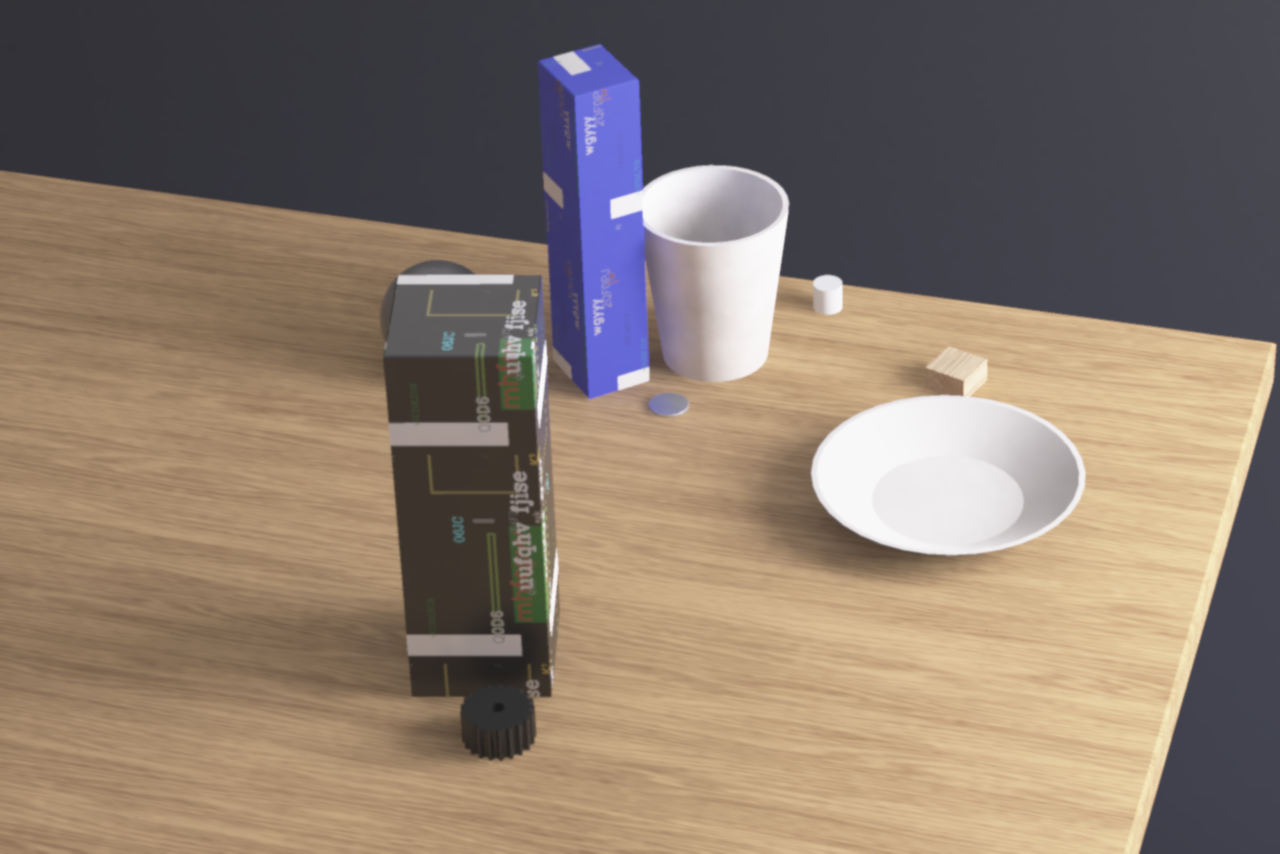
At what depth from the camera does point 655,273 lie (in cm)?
207.6

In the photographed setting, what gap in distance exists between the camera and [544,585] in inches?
72.29

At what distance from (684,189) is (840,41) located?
429mm

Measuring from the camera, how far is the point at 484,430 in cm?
178.4

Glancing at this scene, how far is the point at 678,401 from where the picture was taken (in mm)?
2089

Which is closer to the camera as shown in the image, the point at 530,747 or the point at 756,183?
the point at 530,747

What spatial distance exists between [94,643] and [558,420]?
0.307m

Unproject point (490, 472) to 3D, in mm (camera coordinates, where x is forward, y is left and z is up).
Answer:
(1798, 73, -22)

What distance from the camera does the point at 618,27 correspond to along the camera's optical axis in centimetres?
255.1

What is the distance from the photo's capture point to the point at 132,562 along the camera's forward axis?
6.506ft

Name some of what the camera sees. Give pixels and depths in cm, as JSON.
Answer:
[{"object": "plate", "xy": [948, 475], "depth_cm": 201.8}, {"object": "coin", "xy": [668, 405], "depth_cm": 208.6}]

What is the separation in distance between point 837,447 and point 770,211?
0.160 m

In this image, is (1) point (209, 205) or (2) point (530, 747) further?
(1) point (209, 205)

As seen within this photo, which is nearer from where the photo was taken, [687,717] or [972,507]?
[687,717]

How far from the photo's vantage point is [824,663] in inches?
74.56

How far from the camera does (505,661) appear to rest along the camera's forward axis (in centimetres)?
186.5

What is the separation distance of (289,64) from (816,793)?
1006 mm

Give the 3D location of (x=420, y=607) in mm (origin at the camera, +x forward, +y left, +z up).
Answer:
(1847, 110, -90)
